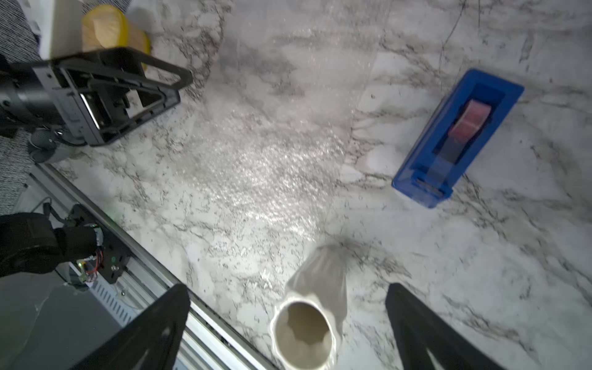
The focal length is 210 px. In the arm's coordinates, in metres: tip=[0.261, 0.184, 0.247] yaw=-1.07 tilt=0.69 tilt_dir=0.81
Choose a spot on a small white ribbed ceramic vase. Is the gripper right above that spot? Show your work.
Small white ribbed ceramic vase: pixel (313, 301)
Spot straight below the gripper: (327, 247)
Gap right in the picture ~ 0.000 m
Gap up in the picture ~ -0.024 m
Picture right, in the arm's axes = (cos(yaw), sin(yaw)) = (cos(-1.07), sin(-1.07)) = (0.480, -0.877)
Picture up, in the arm's axes = (-sin(yaw), cos(yaw)) = (0.877, 0.480)
Move = gap right * picture right + gap up * picture up = 0.000 * (0.480, -0.877) + (-0.024) * (0.877, 0.480) = (-0.021, -0.012) m
Goal = tip + move = (0.261, 0.184) + (-0.021, -0.012) = (0.240, 0.172) m
Distance to move = sqrt((-0.021)**2 + (-0.012)**2) = 0.024 m
Lined up (within 0.02 m)? 0.024 >= 0.02, so no
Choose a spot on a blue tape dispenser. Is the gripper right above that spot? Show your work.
Blue tape dispenser: pixel (469, 114)
Spot straight below the gripper: (327, 247)
Gap right in the picture ~ 0.166 m
Gap up in the picture ~ 0.145 m
Picture right, in the arm's axes = (cos(yaw), sin(yaw)) = (cos(-1.07), sin(-1.07)) = (0.480, -0.877)
Picture up, in the arm's axes = (-sin(yaw), cos(yaw)) = (0.877, 0.480)
Move = gap right * picture right + gap up * picture up = 0.166 * (0.480, -0.877) + 0.145 * (0.877, 0.480) = (0.207, -0.076) m
Goal = tip + move = (0.261, 0.184) + (0.207, -0.076) = (0.468, 0.108) m
Distance to move = sqrt(0.207**2 + (-0.076)**2) = 0.221 m
Lined up (within 0.02 m)? 0.221 >= 0.02, so no
